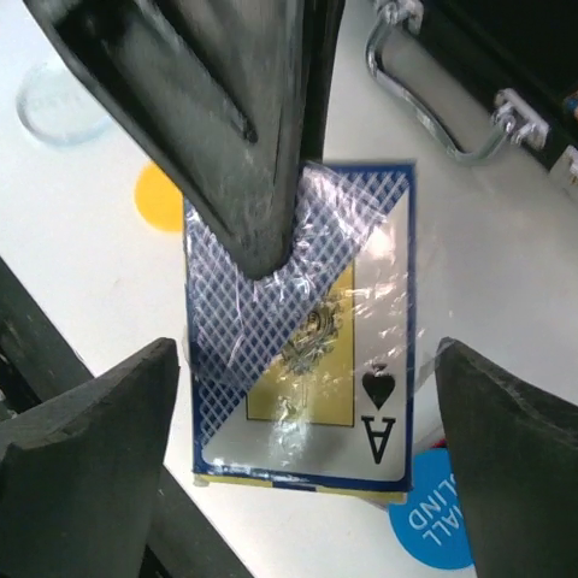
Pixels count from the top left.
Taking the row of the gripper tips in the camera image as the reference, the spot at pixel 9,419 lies below it.
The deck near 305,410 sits 1.7 centimeters from the gripper's fingertips.
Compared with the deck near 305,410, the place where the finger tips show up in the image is higher.
